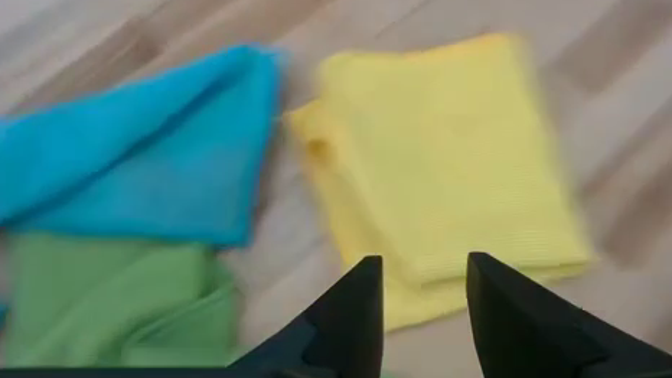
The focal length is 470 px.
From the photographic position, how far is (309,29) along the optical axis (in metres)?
0.33

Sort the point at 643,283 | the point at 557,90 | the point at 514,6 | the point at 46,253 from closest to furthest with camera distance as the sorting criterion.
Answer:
the point at 643,283 → the point at 46,253 → the point at 557,90 → the point at 514,6

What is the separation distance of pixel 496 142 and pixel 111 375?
0.865 feet

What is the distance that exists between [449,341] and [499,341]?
0.19 meters

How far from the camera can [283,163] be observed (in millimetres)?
299

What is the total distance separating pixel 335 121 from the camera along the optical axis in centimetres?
26.9

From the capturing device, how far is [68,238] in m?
0.28

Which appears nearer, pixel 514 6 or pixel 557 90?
pixel 557 90

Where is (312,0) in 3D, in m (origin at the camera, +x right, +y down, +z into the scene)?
(-0.016, -0.136, 0.341)

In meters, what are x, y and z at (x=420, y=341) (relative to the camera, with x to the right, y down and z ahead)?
(0.047, 0.085, 0.256)

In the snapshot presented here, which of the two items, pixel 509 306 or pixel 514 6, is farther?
pixel 514 6

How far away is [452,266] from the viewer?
243 millimetres

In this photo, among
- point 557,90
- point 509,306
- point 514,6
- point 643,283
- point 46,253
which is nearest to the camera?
point 509,306

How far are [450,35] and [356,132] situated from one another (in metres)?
0.11

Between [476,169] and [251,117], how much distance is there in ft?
0.46

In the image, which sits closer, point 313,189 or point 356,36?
point 313,189

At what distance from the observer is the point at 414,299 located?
0.25 metres

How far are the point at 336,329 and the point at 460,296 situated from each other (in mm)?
197

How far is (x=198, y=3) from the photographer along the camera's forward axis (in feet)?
1.14

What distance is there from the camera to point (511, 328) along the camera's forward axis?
75 mm

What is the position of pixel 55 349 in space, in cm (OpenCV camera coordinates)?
(-14.0, 8.1, 24.6)

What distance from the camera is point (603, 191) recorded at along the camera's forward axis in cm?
27.5

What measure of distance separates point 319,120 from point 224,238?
0.287ft
